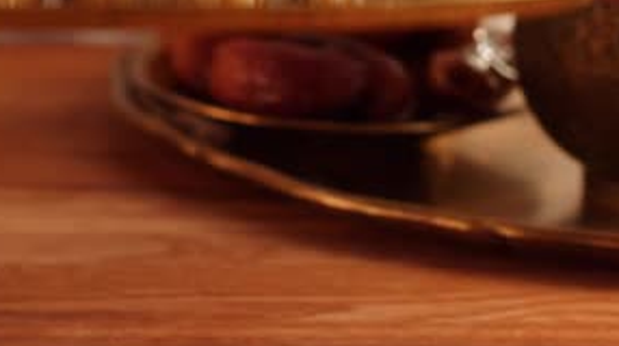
From the image, estimate how long the pile of dates really is. Answer in mm.
=> 82 mm.
Okay, and how long is the date fruit seen at (286, 78) in mm?
=> 38 mm.
The decorative metal dish seen at (178, 98) to the pile of dates seen at (351, 74), how far in mm?
=> 43 mm.
How far is the date fruit seen at (286, 78) to the brass plate seen at (280, 11) in mm?
=> 152 mm.
